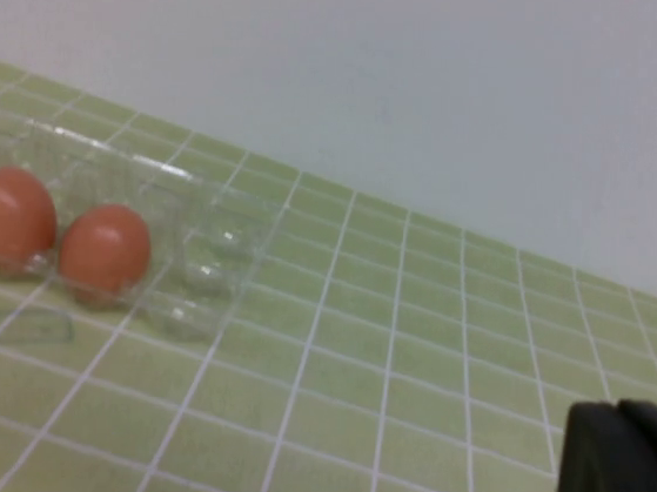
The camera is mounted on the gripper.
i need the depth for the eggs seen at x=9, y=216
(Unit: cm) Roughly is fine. 35 cm
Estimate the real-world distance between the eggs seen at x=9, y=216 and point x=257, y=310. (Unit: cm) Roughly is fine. 14 cm
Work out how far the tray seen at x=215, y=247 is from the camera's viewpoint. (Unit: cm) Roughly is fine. 45 cm
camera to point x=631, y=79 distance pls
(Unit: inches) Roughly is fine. 21 in
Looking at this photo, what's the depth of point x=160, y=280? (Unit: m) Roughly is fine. 0.40 m
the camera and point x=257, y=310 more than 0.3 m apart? yes
